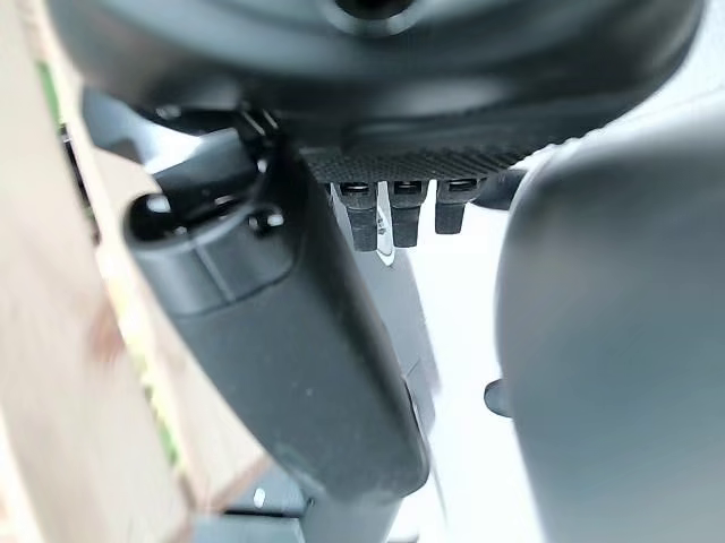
- the spot at 206,352 camera distance: 73 millimetres
- the spot at 358,339 camera distance: 80 millimetres
- closer: the spot at 261,344 or the spot at 441,351: the spot at 261,344
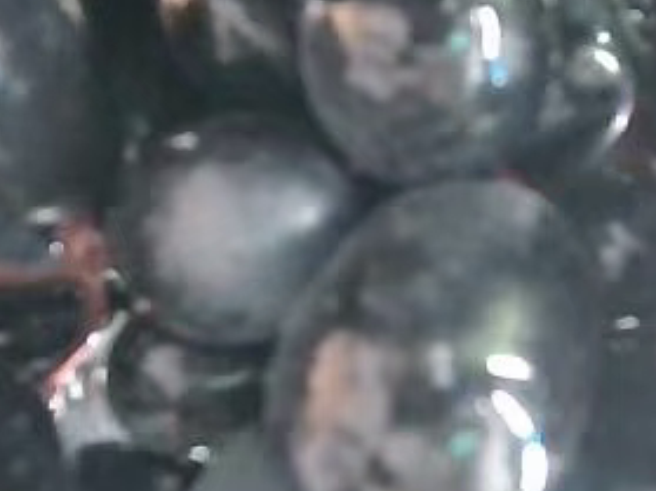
- the spot at 339,31 camera distance: 69 millimetres
- the spot at 422,109 camera distance: 70 millimetres
